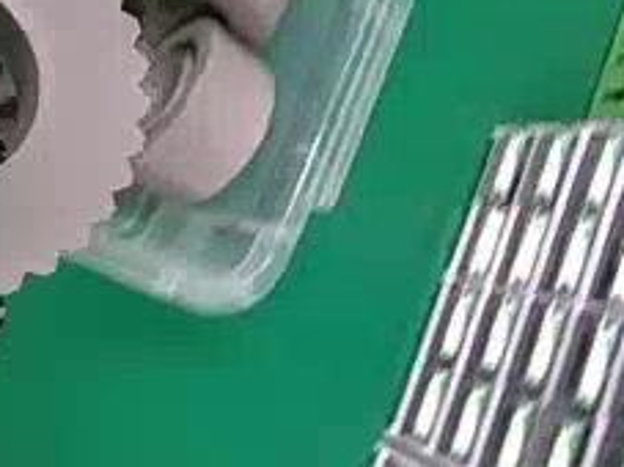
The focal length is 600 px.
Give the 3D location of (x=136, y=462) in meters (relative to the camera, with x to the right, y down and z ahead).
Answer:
(-0.125, 0.164, 0.411)

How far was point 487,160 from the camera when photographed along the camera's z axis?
2.045 feet

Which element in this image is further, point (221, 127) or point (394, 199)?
point (394, 199)

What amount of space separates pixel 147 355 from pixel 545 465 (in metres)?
0.309

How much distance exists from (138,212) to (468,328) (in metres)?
0.326

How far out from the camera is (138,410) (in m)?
0.408

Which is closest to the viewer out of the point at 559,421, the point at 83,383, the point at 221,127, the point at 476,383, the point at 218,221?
the point at 221,127

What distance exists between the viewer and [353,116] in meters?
0.323

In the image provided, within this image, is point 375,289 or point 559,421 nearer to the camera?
point 559,421

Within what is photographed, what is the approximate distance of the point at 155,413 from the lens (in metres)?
0.417

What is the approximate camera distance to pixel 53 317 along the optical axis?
365 millimetres

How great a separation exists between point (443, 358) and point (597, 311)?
136 millimetres

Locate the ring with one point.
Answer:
(86, 105)

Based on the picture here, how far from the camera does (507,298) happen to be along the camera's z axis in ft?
1.796

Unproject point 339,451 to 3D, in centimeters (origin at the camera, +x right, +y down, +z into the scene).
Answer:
(2.4, 19.7, 54.1)

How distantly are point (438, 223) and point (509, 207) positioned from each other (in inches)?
2.59

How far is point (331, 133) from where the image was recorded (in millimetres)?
313

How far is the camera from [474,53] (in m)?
0.600
